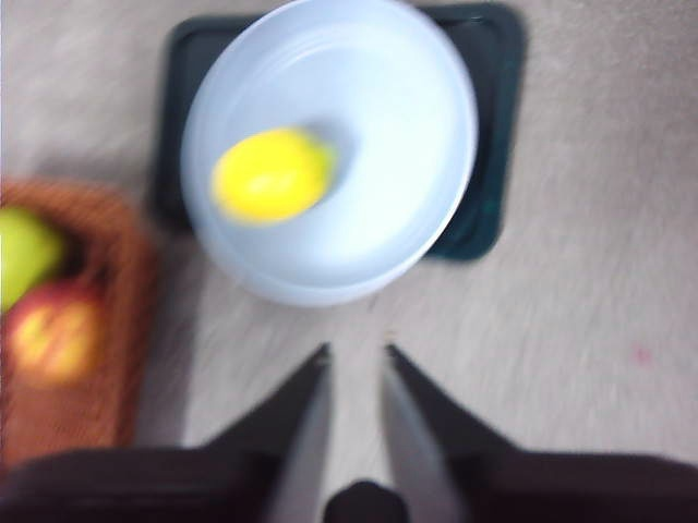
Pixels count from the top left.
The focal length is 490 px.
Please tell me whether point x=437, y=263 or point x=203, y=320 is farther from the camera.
Point x=203, y=320
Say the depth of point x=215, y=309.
About 0.38 metres
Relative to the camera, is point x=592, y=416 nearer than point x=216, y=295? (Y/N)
Y
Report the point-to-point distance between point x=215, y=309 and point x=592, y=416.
About 0.27 metres
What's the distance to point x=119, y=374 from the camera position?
About 0.33 metres
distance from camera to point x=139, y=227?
About 0.33 metres
